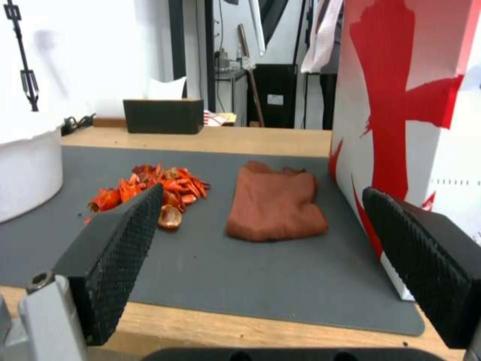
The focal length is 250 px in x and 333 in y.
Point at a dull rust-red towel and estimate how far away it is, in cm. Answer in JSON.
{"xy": [274, 207], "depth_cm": 34.2}
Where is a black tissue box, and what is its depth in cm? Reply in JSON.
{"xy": [168, 117], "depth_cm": 75.9}
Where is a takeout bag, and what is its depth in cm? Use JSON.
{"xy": [406, 132], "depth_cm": 23.2}
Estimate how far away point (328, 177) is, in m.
0.487
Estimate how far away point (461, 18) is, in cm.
18.2
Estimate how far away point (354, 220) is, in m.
0.356
